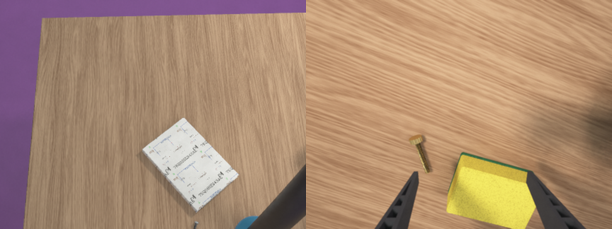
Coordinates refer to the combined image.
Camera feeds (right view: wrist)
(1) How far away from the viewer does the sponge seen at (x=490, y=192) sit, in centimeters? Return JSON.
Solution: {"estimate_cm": 20}
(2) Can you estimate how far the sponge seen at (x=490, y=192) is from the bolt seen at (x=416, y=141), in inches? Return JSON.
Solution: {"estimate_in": 4}
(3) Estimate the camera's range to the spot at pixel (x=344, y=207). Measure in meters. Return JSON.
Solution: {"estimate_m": 0.25}
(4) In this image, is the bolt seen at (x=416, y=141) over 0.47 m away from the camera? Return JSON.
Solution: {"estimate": false}
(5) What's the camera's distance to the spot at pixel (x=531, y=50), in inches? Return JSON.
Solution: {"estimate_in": 8}
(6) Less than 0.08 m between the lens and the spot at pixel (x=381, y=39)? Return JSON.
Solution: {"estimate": false}
